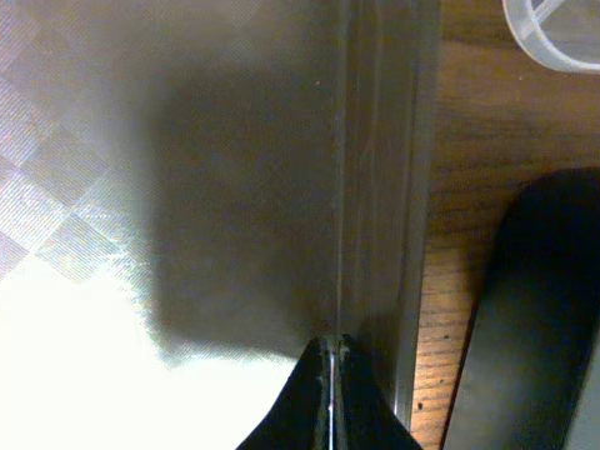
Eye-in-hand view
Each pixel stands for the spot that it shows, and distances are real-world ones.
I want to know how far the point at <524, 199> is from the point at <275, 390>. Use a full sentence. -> The straight-line distance between the point at <524, 199> and the point at <275, 390> is 7.9cm.
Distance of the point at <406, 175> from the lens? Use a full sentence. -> The depth at the point at <406, 175> is 9.3cm.
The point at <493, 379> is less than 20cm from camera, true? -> yes
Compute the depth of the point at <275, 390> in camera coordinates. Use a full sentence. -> The point at <275, 390> lies at roughly 10.6cm from the camera.
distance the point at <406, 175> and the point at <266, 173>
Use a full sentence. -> The point at <406, 175> and the point at <266, 173> are 3.2cm apart.
